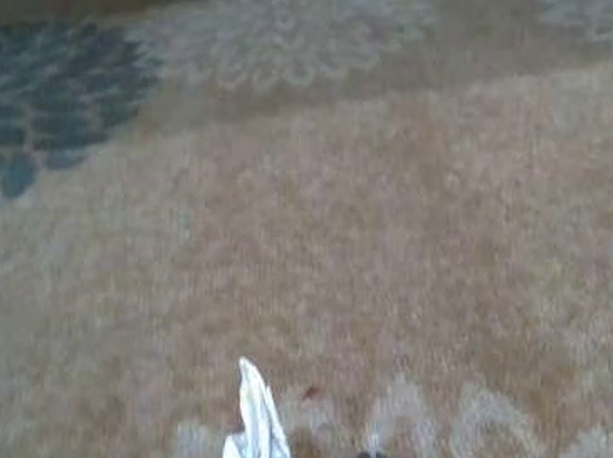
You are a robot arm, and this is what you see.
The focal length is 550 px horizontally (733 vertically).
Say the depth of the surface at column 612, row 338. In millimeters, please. around 256 mm
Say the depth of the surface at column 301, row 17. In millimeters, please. around 610 mm
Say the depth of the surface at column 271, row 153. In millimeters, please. around 410 mm
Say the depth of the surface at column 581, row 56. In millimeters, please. around 486 mm
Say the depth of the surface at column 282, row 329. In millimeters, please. around 282 mm
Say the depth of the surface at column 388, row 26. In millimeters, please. around 575 mm
